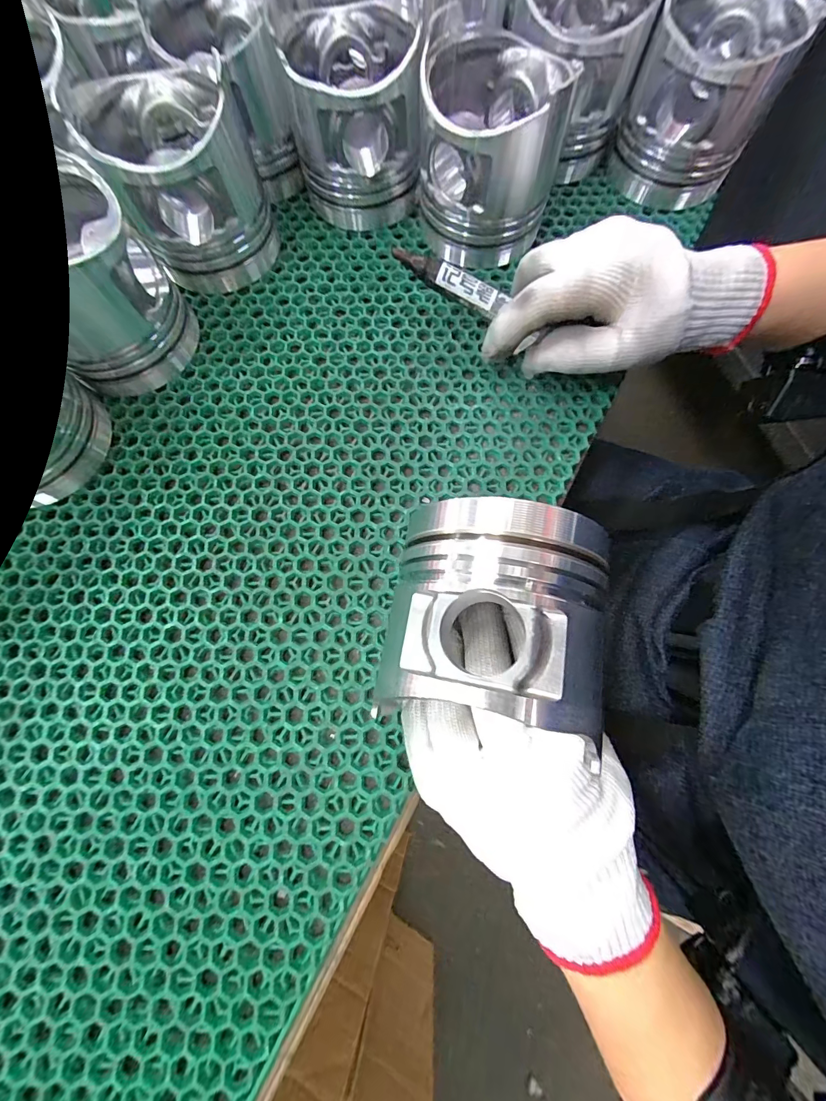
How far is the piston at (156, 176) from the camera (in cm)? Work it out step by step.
Opposite edges: (136, 72), (211, 295)
True size ≈ 15.3 cm
Apparent size = √((211 − 136)² + (295 − 72)²) = 235 px
Focal length ≈ 380 px
Depth = focal length × true size ÷ apparent size = 380 × 15.3 ÷ 235 = 24.7 cm
